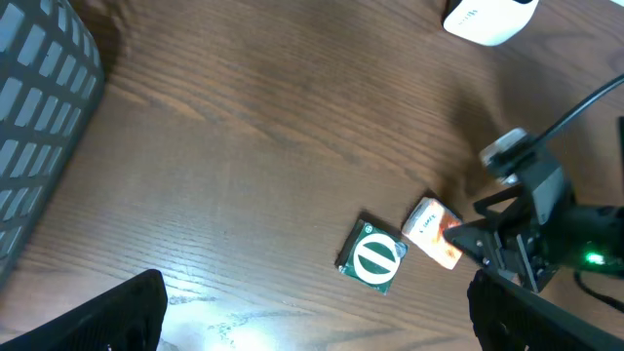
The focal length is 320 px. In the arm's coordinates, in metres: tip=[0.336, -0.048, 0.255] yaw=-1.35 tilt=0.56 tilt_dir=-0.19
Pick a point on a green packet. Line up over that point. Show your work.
Green packet: pixel (373, 252)
Spot straight below the gripper: (255, 219)
Offset right in the image ≈ 0.129 m
Offset up in the image ≈ -0.036 m
Image right, in the arm's axes = (cos(yaw), sin(yaw)) = (cos(-1.35), sin(-1.35)) = (0.219, -0.976)
Image up, in the arm's axes = (-sin(yaw), cos(yaw)) = (0.976, 0.219)
Move = offset right × image right + offset up × image up = 0.129 × (0.219, -0.976) + (-0.036) × (0.976, 0.219) = (-0.007, -0.134) m
Goal = tip + move = (0.336, -0.048) + (-0.007, -0.134) = (0.329, -0.182) m
Distance to move = √((-0.007)² + (-0.134)²) = 0.134 m
Already lined up (within 0.02 m)? 0.134 ≥ 0.02, so no
